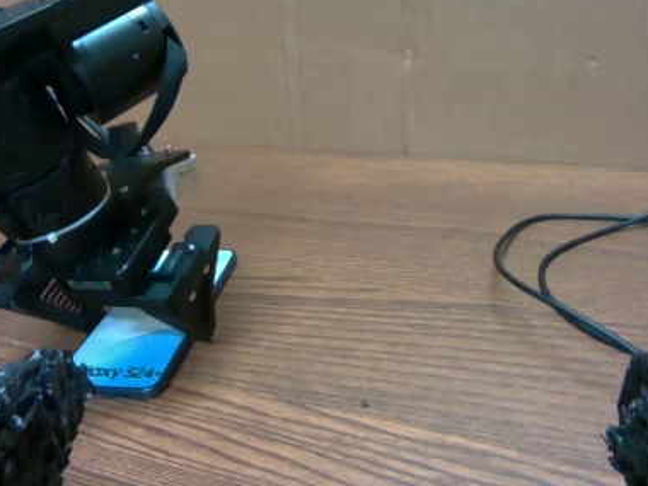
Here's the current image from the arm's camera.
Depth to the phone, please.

37cm

